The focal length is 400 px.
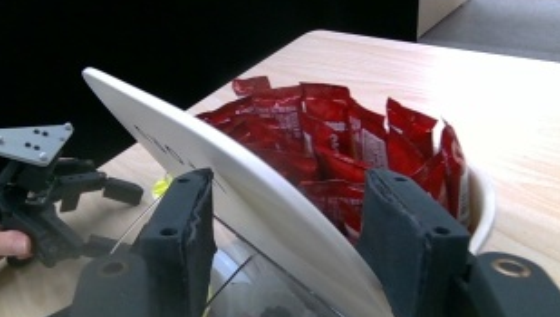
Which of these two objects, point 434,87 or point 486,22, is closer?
point 434,87

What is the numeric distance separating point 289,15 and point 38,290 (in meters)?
1.110

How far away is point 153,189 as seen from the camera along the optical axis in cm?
44.3

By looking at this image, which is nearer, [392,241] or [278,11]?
[392,241]

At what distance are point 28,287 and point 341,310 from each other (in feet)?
1.195

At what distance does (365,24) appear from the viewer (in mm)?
1503

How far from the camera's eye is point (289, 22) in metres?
1.284

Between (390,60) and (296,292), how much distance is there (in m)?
0.424

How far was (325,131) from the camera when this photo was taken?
179mm

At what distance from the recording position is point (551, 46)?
163.8cm

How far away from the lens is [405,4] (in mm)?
1600

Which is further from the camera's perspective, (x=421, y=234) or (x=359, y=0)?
(x=359, y=0)

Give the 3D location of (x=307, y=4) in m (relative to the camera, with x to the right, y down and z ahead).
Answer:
(0.086, -0.499, 1.305)

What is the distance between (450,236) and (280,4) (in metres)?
1.265

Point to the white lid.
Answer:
(234,183)

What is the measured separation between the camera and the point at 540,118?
1.208 feet

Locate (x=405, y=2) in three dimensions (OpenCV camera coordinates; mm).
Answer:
(486, -609, 1597)

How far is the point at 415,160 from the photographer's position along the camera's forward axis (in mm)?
146
